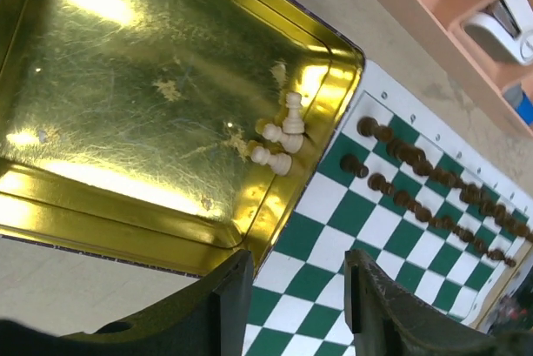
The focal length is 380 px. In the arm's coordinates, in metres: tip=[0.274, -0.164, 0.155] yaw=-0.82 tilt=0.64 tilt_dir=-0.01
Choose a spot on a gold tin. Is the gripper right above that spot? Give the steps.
Gold tin: at (134, 75)
Where the gripper would land: (222, 164)
Offset right in the picture ~ -0.046 m
Offset up in the picture ~ 0.062 m
Picture right, in the arm's axes = (cos(yaw), sin(yaw)) = (cos(-0.82), sin(-0.82)) = (0.682, -0.731)
Picture up, in the arm's axes = (-sin(yaw), cos(yaw)) = (0.731, 0.682)
Move = offset right * picture right + offset up * picture up = -0.046 * (0.682, -0.731) + 0.062 * (0.731, 0.682) = (0.014, 0.076) m
Target = tip + move = (0.274, -0.164) + (0.014, 0.076) = (0.288, -0.088) m
Distance to move = sqrt(0.014**2 + 0.076**2) = 0.077 m
Lined up (within 0.02 m)? 0.077 >= 0.02, so no
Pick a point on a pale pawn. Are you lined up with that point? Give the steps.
Pale pawn: at (290, 140)
Where the gripper would land: (222, 164)
Offset right in the picture ~ 0.046 m
Offset up in the picture ~ 0.016 m
Picture right, in the arm's axes = (cos(yaw), sin(yaw)) = (cos(-0.82), sin(-0.82)) = (0.682, -0.731)
Picture up, in the arm's axes = (-sin(yaw), cos(yaw)) = (0.731, 0.682)
Move = offset right * picture right + offset up * picture up = 0.046 * (0.682, -0.731) + 0.016 * (0.731, 0.682) = (0.043, -0.023) m
Target = tip + move = (0.274, -0.164) + (0.043, -0.023) = (0.317, -0.187) m
Distance to move = sqrt(0.043**2 + (-0.023)**2) = 0.049 m
Lined up (within 0.02 m)? 0.049 >= 0.02, so no
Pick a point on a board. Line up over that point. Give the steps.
Board: at (343, 218)
Where the gripper would land: (222, 164)
Offset right in the picture ~ 0.101 m
Offset up in the picture ~ -0.064 m
Picture right, in the arm's axes = (cos(yaw), sin(yaw)) = (cos(-0.82), sin(-0.82)) = (0.682, -0.731)
Picture up, in the arm's axes = (-sin(yaw), cos(yaw)) = (0.731, 0.682)
Move = offset right * picture right + offset up * picture up = 0.101 * (0.682, -0.731) + (-0.064) * (0.731, 0.682) = (0.022, -0.117) m
Target = tip + move = (0.274, -0.164) + (0.022, -0.117) = (0.296, -0.281) m
Distance to move = sqrt(0.022**2 + (-0.117)**2) = 0.119 m
Lined up before the move (within 0.02 m)? 0.119 >= 0.02, so no
